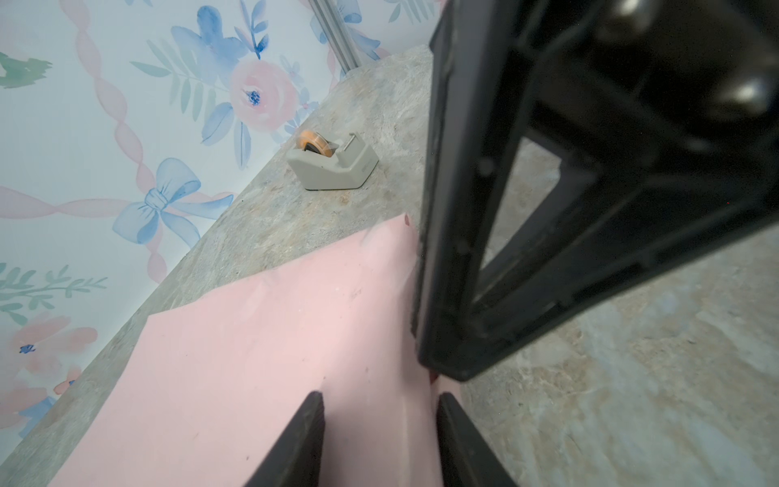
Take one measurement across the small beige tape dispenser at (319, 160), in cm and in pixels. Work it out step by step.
Physical size ≈ 12.2 cm
Opposite edges: (287, 160), (378, 160)
Size in the image = 378 - 287 = 91 px
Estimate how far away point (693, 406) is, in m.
0.112
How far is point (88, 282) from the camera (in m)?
0.404
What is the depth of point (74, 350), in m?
0.400
